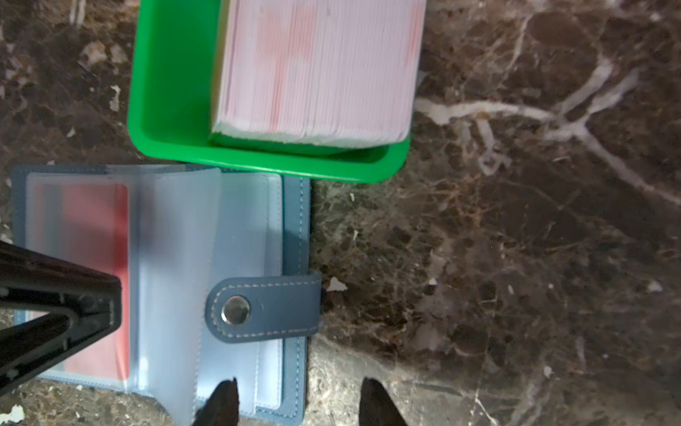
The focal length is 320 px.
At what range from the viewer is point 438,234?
0.138m

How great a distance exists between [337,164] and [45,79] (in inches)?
6.86

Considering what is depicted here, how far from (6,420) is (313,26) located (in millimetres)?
248

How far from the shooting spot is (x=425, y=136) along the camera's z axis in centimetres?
13.7

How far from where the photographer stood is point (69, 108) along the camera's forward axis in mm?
151

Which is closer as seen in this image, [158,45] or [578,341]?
[158,45]

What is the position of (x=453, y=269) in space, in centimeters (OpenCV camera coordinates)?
(4.4, 2.1, 13.8)

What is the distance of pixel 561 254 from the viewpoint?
5.30 inches

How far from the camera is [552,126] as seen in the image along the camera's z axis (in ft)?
0.439

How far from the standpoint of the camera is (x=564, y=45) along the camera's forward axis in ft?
0.437

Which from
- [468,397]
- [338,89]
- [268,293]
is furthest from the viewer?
[468,397]

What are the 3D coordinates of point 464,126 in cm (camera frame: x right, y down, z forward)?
(4.7, -3.2, 13.6)

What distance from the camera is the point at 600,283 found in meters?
0.134

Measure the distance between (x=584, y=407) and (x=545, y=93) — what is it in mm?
110

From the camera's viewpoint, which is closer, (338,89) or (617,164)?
(338,89)

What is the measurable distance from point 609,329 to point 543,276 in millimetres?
27

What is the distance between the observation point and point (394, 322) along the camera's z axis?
5.50 inches

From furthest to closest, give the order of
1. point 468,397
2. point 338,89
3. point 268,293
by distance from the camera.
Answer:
point 468,397 > point 268,293 > point 338,89

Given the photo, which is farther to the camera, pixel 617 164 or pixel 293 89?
pixel 617 164

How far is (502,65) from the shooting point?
13.5 centimetres

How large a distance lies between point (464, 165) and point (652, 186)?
0.204 feet

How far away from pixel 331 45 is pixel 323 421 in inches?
5.46

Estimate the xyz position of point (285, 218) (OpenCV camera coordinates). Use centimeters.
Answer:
(-2.5, 0.2, 13.7)
